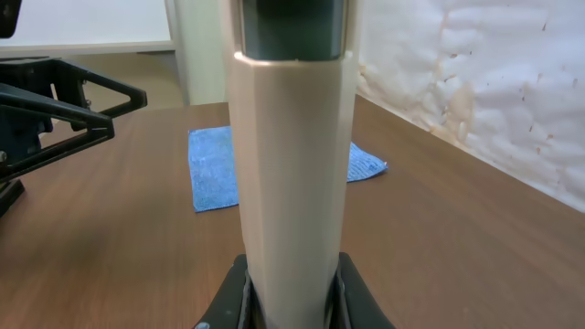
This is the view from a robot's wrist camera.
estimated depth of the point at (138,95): 28.7 centimeters
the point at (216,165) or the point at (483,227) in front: The point at (483,227)
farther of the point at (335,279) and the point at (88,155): The point at (88,155)
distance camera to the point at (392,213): 39.9 centimeters
